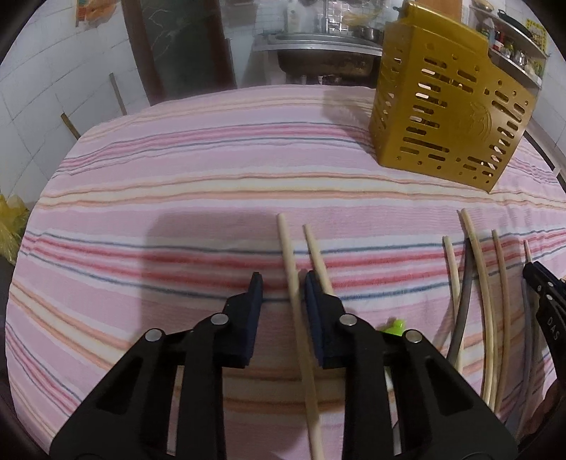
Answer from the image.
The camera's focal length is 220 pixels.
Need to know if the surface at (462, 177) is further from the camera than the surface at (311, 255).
Yes.

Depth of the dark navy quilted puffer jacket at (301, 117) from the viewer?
No dark navy quilted puffer jacket in this image.

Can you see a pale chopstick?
Yes.

